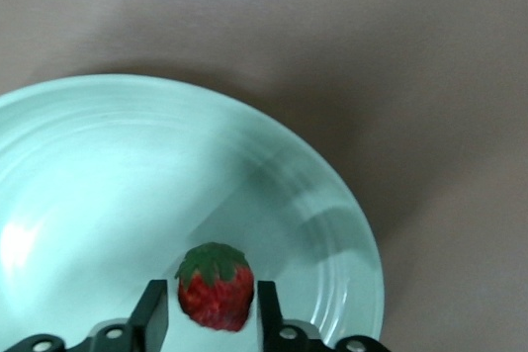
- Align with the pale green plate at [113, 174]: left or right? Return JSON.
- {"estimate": "left"}
